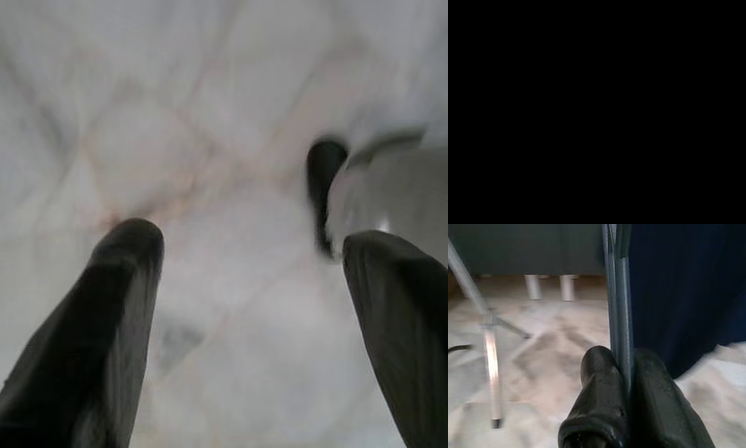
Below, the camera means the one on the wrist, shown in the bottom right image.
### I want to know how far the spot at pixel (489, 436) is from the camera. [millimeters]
767mm

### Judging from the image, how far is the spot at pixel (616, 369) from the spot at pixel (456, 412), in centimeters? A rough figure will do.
95cm

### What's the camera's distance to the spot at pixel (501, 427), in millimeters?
788mm

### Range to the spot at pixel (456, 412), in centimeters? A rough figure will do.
82cm

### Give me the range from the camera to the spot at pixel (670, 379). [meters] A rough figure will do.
0.07m

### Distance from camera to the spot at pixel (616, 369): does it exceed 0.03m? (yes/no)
yes

